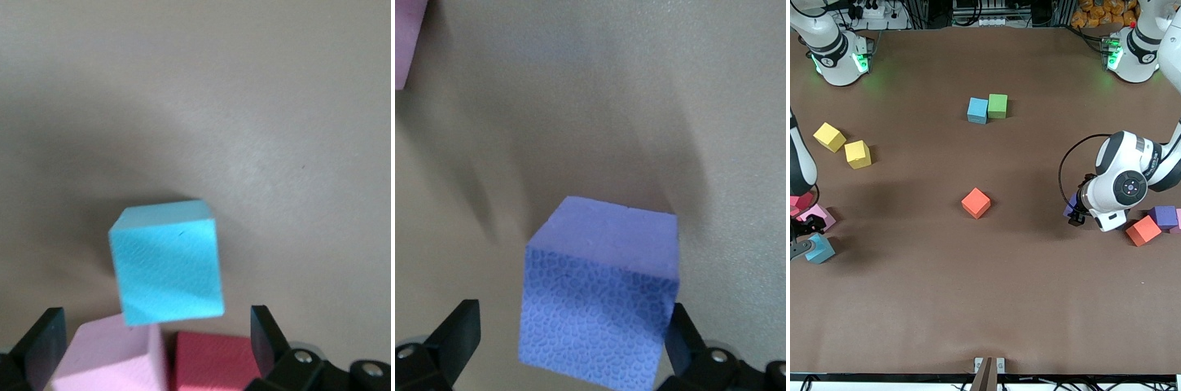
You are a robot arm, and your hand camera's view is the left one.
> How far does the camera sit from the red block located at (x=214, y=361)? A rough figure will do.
22 centimetres
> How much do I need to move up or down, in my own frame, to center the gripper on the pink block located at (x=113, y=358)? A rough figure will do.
down by 4 centimetres
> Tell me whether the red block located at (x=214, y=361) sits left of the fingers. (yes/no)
no
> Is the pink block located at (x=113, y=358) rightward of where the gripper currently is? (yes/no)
no
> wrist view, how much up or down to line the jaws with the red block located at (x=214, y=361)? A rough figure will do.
down by 6 centimetres
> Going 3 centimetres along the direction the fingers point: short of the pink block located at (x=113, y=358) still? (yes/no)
no
